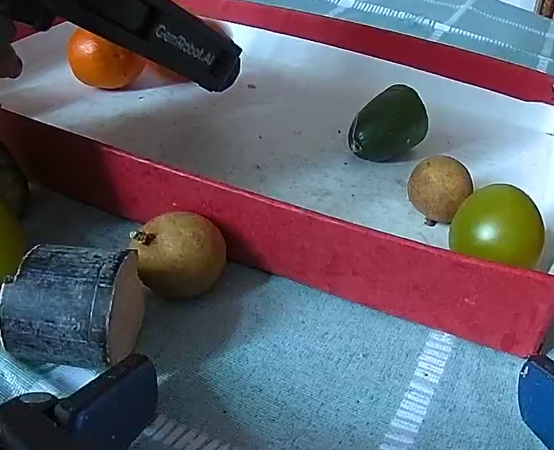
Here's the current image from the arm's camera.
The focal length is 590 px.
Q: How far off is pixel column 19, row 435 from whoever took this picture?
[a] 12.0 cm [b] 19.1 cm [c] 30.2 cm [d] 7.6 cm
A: [d] 7.6 cm
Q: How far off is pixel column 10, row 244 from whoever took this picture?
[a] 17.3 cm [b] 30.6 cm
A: [a] 17.3 cm
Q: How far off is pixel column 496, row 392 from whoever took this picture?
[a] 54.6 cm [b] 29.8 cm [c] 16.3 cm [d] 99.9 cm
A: [c] 16.3 cm
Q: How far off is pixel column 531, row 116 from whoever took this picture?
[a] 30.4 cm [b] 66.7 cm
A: [a] 30.4 cm
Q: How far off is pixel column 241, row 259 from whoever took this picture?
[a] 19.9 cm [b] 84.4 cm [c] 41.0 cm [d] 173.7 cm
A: [a] 19.9 cm
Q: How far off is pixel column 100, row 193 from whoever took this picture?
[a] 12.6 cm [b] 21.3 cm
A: [b] 21.3 cm
